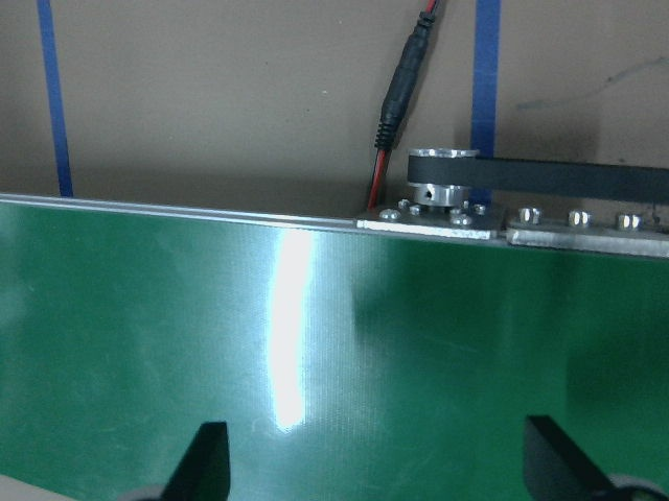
Depth aside, aligning with the drive pulley at [439, 192] needs a move of 3 centimetres to the right and 8 centimetres up.
In this image, the depth of the drive pulley at [439, 192] is roughly 19 centimetres.
